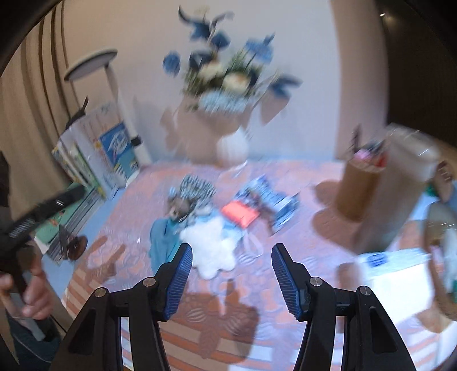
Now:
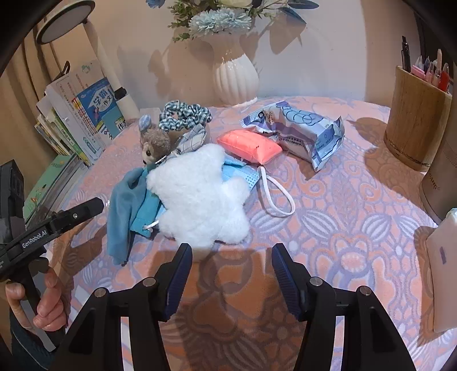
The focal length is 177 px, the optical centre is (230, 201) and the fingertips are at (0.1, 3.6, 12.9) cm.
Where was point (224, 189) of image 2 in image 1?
[224, 243]
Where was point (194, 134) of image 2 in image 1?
[204, 203]
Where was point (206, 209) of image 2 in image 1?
[215, 253]
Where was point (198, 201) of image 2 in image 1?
[211, 249]
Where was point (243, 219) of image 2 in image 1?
[233, 258]
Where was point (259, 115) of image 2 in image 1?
[246, 190]
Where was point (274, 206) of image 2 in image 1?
[250, 251]
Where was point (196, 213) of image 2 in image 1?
[209, 255]
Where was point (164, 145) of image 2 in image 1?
[186, 209]
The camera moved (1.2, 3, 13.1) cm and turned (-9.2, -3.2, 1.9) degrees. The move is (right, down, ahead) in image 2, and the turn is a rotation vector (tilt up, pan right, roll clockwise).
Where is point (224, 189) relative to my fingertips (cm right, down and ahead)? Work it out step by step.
In image 1: (224, 243)
Lens distortion: small
Corrected for the turn = (224, 243) rotated by (9.2, 3.2, -1.9) degrees = (235, 214)
Shift in y = 214 − 189 = 25 px
Pixels from centre = 214 − 201 = 13 px
Depth = (focal length × move down − pixels from centre × move ahead) ÷ shift = (177 × 3 − 13 × 13.1) ÷ 25 = (531 − 170.3) ÷ 25 = 360.7 ÷ 25 = 14.4 cm
Right of the camera = (x − centre x) × depth ÷ focal length = (224 − 230) × 14.4 ÷ 177 = -0.5 cm
Down from the camera = (y − centre y) × depth ÷ focal length = (189 − 201) × 14.4 ÷ 177 = -1.0 cm
From the fingertips = (right, down, depth) − fingertips = (-0.5, -1.0, 14.4) − (0.1, 3.6, 12.9) = (-0.6, -4.6, 1.5) cm
Between the fingers? no
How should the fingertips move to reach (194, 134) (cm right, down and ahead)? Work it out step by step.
In image 1: (204, 203)
Lens distortion: too large to triangulate
Estimated depth ≈ 18.4 cm
Right of the camera ≈ -4.0 cm
Down from the camera ≈ -7.5 cm
From the fingertips = (right, down, depth) − fingertips = (-4.0, -7.5, 18.4) − (0.1, 3.6, 12.9) = (-4.1, -11.1, 5.5) cm
Between the fingers? no
